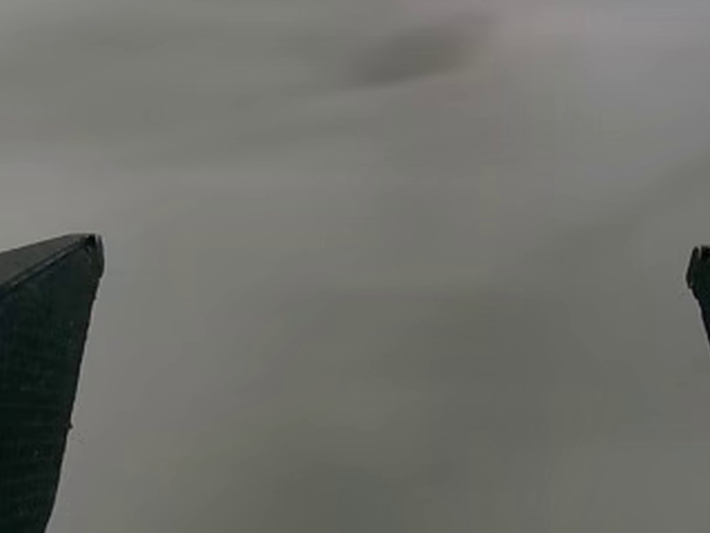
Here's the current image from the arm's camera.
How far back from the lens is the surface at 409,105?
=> 22.8 centimeters
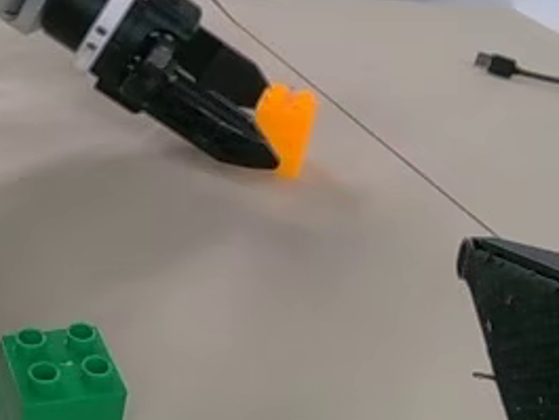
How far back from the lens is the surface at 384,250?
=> 42.6 centimeters
